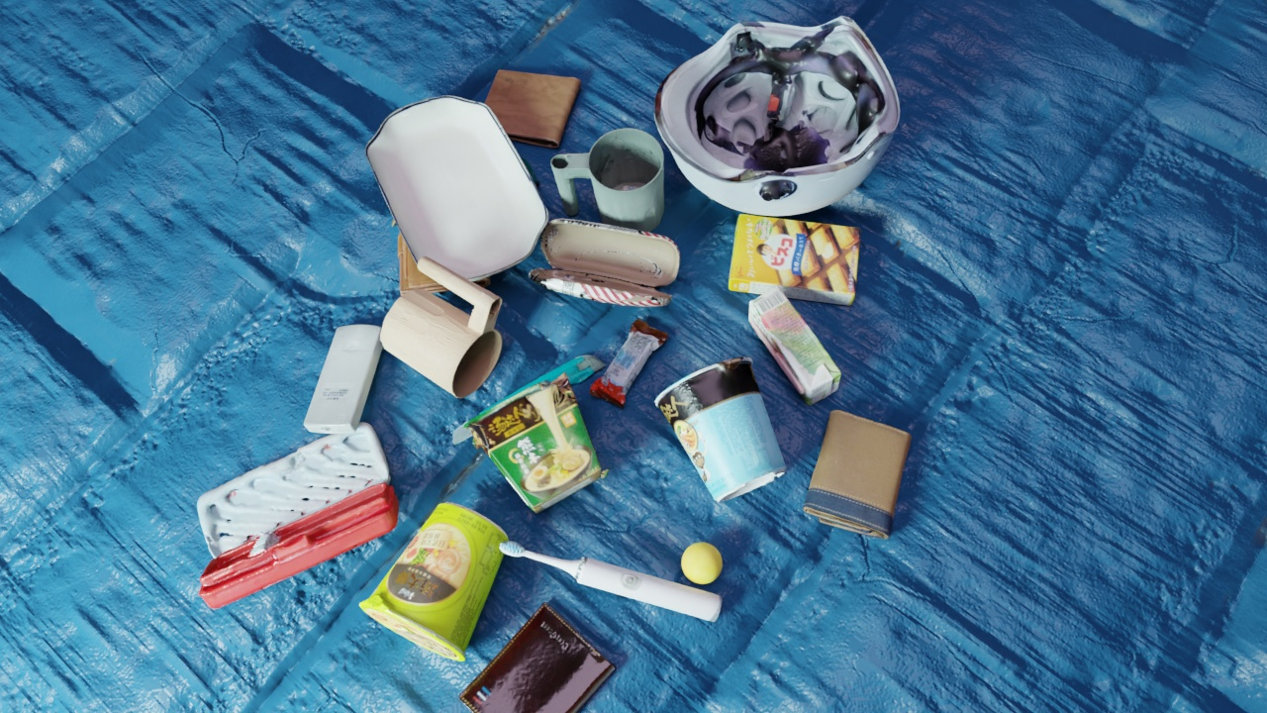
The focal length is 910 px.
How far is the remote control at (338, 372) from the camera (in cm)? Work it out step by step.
Edges: (364, 324), (327, 433)
Physical span parallel to the image plane ~ 12.6 cm
Span in pixels = sqrt((364 - 327)**2 + (433 - 324)**2) = 115 px
Distance from the camera = focal length * physical span / span in pixels = 910 * 12.6 / 115 = 99.7 cm
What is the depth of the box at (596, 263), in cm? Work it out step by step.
Edges: (540, 242), (678, 269)
Physical span parallel to the image plane ~ 15.7 cm
Span in pixels = sqrt((678 - 540)**2 + (269 - 242)**2) = 141 px
Distance from the camera = focal length * physical span / span in pixels = 910 * 15.7 / 141 = 101.3 cm
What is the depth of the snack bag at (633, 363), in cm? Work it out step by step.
Edges: (652, 327), (604, 399)
Physical span parallel to the image plane ~ 9.5 cm
Span in pixels = sqrt((652 - 604)**2 + (399 - 327)**2) = 87 px
Distance from the camera = focal length * physical span / span in pixels = 910 * 9.5 / 87 = 99.4 cm
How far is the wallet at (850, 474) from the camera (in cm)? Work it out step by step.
Edges: (873, 421), (842, 528)
Physical span parallel to the image plane ~ 11.4 cm
Span in pixels = sqrt((873 - 842)**2 + (528 - 421)**2) = 111 px
Distance from the camera = focal length * physical span / span in pixels = 910 * 11.4 / 111 = 93.5 cm
